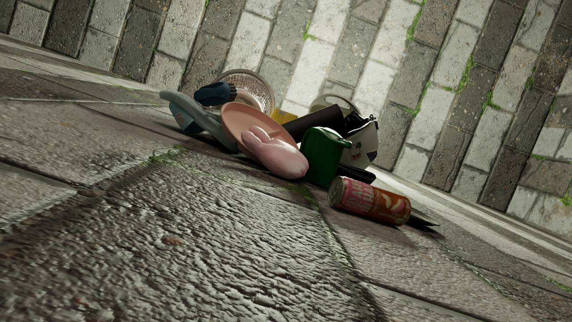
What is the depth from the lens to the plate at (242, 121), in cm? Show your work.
Opposite edges: (232, 102), (297, 150)
Actual span across the view ≈ 19.6 cm
Span in the image = sqrt((297 - 232)^2 + (150 - 102)^2) = 81 px
Focal length ≈ 410 px
Distance = focal length * actual span / span in the image = 410 * 19.6 / 81 = 99.2 cm
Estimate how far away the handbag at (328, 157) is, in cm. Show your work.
Opposite edges: (333, 130), (306, 180)
Actual span across the view ≈ 13.1 cm
Span in the image = sqrt((333 - 306)^2 + (180 - 130)^2) = 57 px
Distance = focal length * actual span / span in the image = 410 * 13.1 / 57 = 94.2 cm
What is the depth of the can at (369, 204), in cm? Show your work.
Opposite edges: (328, 188), (410, 214)
Actual span across the view ≈ 15.5 cm
Span in the image = sqrt((410 - 328)^2 + (214 - 188)^2) = 86 px
Distance = focal length * actual span / span in the image = 410 * 15.5 / 86 = 73.9 cm
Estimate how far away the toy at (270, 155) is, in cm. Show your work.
Opposite edges: (240, 138), (308, 169)
Actual span across the view ≈ 15.9 cm
Span in the image = sqrt((308 - 240)^2 + (169 - 138)^2) = 75 px
Distance = focal length * actual span / span in the image = 410 * 15.9 / 75 = 86.9 cm
